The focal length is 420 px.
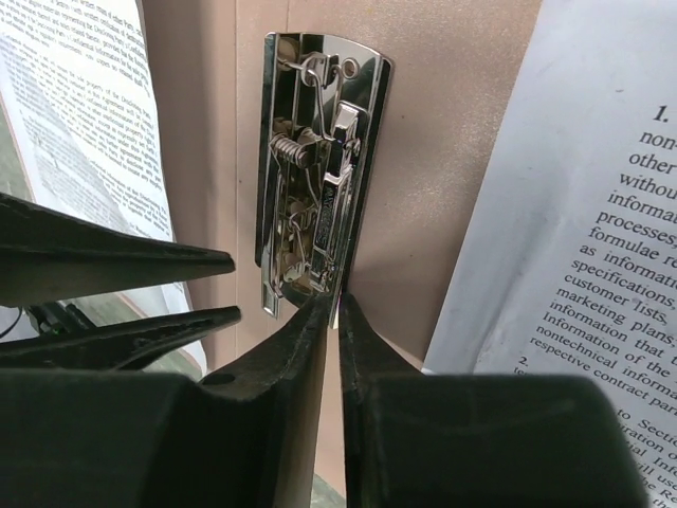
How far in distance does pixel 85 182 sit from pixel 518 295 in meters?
0.251

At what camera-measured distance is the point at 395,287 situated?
13.4 centimetres

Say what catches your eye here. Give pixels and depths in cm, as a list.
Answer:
- clip (317, 159): 12.8 cm

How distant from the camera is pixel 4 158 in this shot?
0.327 meters

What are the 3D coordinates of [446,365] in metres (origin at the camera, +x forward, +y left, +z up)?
(0.133, -0.032, -0.036)

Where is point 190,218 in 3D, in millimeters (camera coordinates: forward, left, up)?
(192, 72, 15)

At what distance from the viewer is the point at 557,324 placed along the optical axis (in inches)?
4.15

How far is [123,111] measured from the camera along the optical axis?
18.8 cm

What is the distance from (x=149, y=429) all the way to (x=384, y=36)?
0.325ft

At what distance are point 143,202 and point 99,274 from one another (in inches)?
3.98

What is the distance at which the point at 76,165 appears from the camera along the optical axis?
245 mm

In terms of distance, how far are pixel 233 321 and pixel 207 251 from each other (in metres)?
0.026

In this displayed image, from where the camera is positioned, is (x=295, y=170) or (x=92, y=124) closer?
(x=295, y=170)

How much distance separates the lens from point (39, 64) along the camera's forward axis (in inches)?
8.62

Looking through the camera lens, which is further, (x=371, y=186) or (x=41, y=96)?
(x=41, y=96)

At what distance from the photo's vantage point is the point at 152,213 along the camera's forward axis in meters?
0.208

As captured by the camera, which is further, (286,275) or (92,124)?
(92,124)

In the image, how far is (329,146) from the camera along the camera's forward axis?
123 millimetres
